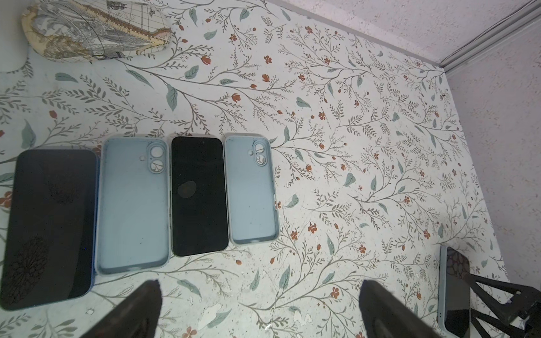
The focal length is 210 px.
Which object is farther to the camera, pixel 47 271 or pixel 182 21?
pixel 182 21

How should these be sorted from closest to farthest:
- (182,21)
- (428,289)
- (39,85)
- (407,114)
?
(39,85) < (182,21) < (428,289) < (407,114)

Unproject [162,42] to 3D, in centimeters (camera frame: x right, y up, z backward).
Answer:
(-15.3, 16.7, -29.8)

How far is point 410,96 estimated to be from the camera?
0.57m

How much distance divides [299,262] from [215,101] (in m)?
0.26

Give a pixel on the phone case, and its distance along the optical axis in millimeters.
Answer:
[442,288], 426 millimeters

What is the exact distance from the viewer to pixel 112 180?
0.806 feet

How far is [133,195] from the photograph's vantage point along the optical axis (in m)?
0.25

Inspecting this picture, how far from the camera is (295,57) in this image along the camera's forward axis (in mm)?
434

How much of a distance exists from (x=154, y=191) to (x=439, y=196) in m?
0.58

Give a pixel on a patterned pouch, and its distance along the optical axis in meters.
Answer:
(94, 29), 0.252 meters

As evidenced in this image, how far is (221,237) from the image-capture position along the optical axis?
0.28 metres

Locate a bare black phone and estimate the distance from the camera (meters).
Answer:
[199,195], 0.279 meters

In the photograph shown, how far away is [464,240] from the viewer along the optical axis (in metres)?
0.50

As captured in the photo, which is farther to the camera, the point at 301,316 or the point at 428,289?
the point at 428,289

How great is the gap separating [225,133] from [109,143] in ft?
0.48

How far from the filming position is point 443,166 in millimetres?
548

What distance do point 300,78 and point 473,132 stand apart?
60.6 cm

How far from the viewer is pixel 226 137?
1.067ft

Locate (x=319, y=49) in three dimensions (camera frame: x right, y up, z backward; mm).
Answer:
(103, 241, -471)

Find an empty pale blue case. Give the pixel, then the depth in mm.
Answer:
[132, 205], 248 mm
